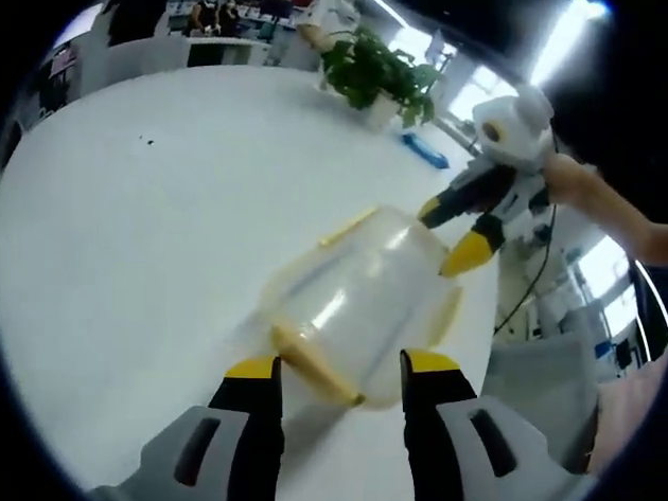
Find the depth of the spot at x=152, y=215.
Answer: About 18.1 centimeters from the camera.
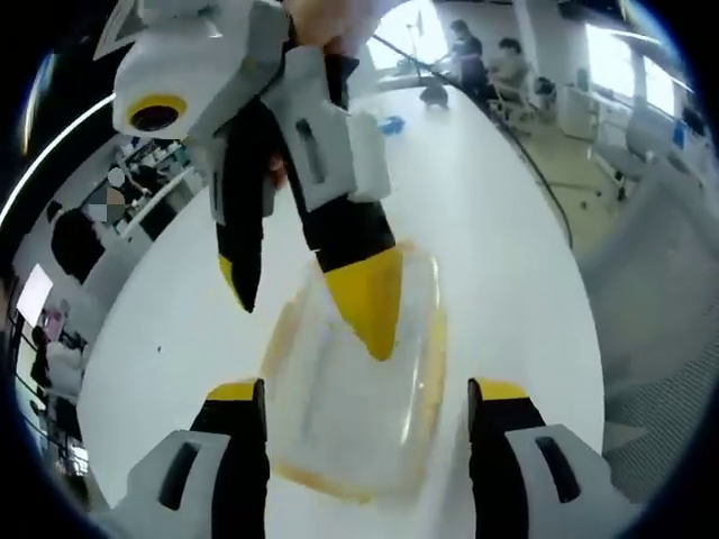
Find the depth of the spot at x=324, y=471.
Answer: About 14.3 centimeters from the camera.
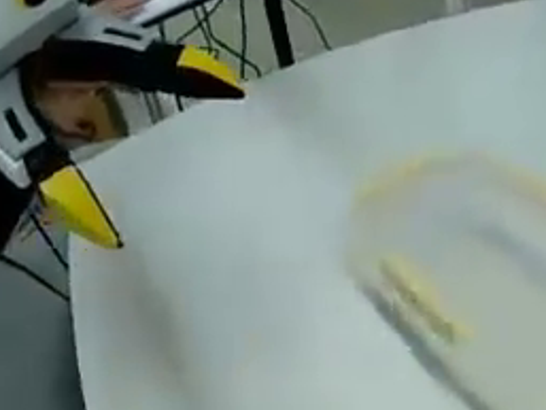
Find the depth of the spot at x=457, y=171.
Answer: About 37.3 centimeters from the camera.
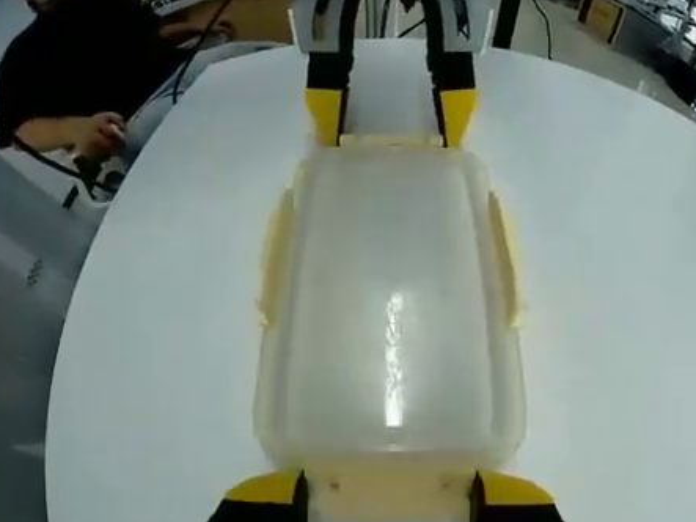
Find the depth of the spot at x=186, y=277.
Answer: About 17.1 centimeters from the camera.
